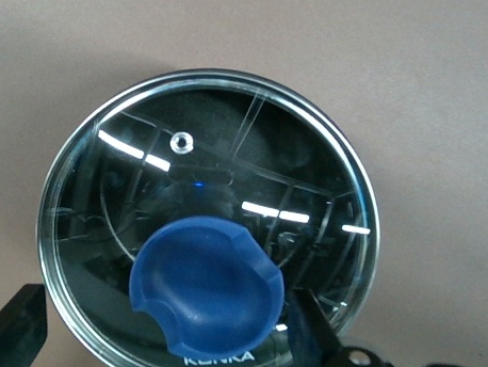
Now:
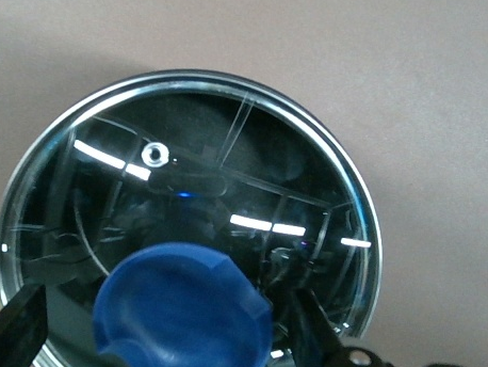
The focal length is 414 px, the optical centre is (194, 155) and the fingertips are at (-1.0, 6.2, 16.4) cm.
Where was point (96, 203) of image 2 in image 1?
[120, 189]
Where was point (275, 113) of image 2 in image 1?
[286, 108]
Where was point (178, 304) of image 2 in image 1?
[202, 269]
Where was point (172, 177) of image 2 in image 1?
[189, 167]
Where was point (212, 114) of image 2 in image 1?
[227, 109]
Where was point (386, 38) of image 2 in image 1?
[388, 41]
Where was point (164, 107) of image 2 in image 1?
[183, 102]
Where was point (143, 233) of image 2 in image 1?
[166, 213]
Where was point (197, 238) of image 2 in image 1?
[218, 214]
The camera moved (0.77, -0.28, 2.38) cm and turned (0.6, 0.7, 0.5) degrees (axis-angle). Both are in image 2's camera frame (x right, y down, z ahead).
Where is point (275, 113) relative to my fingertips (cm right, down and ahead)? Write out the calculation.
In image 1: (286, 108)
Lens distortion: small
Corrected for the turn = (286, 108) rotated by (-0.6, -0.7, -0.5) degrees = (280, 112)
Parallax in x = 280 - 275 = 5 px, too small to triangulate
Depth by eye ≈ 17.4 cm
Right of the camera = (x - centre x) * depth / focal length = (275 - 194) * 17.4 / 414 = 3.4 cm
Down from the camera = (y - centre y) * depth / focal length = (113 - 155) * 17.4 / 414 = -1.8 cm
From the fingertips = (right, down, depth) - fingertips = (3.4, -1.8, 17.4) - (-1.0, 6.2, 16.4) = (4.4, -8.0, 1.0) cm
Would the fingertips close on that exact spot? no
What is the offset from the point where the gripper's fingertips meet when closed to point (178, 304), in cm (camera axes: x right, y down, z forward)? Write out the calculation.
In image 1: (202, 269)
Lens distortion: small
Corrected for the turn = (202, 269) rotated by (-0.6, -0.7, -0.5) degrees = (198, 274)
Parallax in y = 274 - 304 = -30 px
Pixels from centre = 274 - 155 = 119 px
Depth = (focal length * move down - pixels from centre * move ahead) / parallax = (414 * (-0.28) - 119 * 2.38) / (-30) = (-115.92 - 283.22) / (-30) = -399.14 / (-30) = 13.3 cm
Right of the camera = (x - centre x) * depth / focal length = (178 - 194) * 13.3 / 414 = -0.5 cm
Down from the camera = (y - centre y) * depth / focal length = (304 - 155) * 13.3 / 414 = 4.8 cm
From the fingertips = (right, down, depth) - fingertips = (-0.5, 4.8, 13.3) - (-1.0, 6.2, 16.4) = (0.5, -1.4, -3.1) cm
Would the fingertips close on that exact spot? maybe
